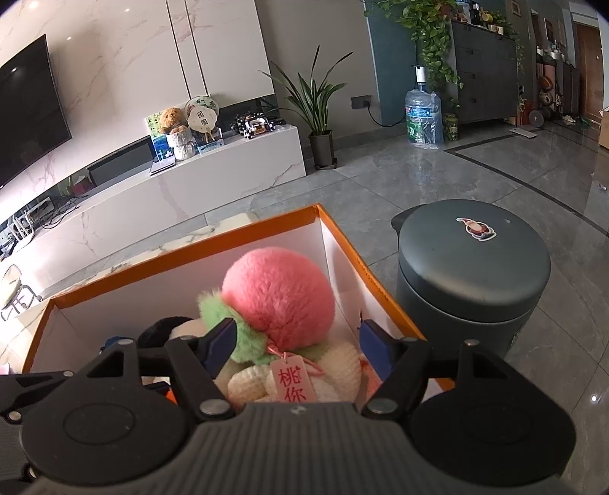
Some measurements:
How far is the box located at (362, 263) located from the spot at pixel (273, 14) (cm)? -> 180
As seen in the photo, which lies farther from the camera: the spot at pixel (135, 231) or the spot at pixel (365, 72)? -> spot at pixel (365, 72)
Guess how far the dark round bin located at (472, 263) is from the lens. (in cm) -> 31
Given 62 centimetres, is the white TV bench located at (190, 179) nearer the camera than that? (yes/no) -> no
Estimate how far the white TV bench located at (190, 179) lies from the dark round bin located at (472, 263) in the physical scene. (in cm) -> 135
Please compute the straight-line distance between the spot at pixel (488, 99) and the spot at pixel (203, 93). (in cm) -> 222
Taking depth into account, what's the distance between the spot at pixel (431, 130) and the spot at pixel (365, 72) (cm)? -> 61
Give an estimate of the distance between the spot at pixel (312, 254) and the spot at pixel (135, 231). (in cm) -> 141
